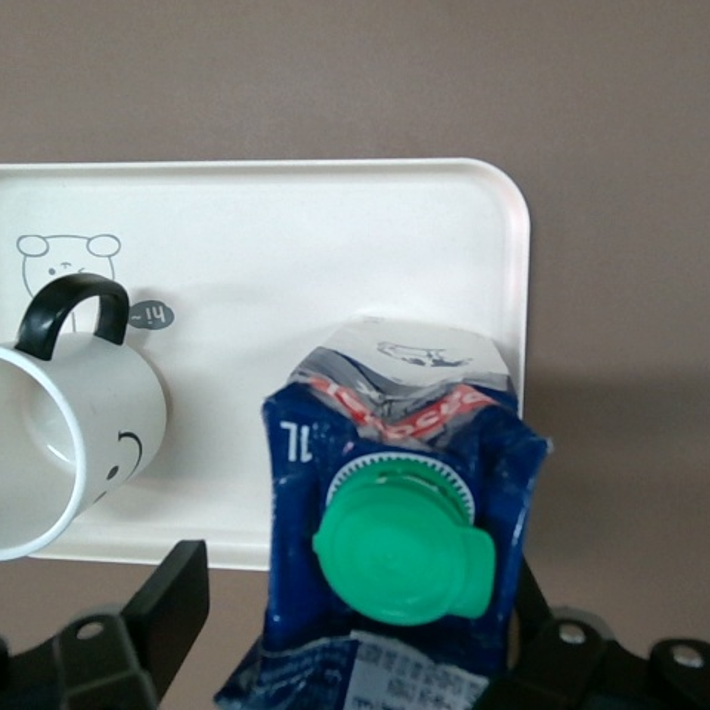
> Shift the hand to face the milk at (401,546): how much over and up or down? Give it in cm.
right: 1.2 cm; up: 3.4 cm
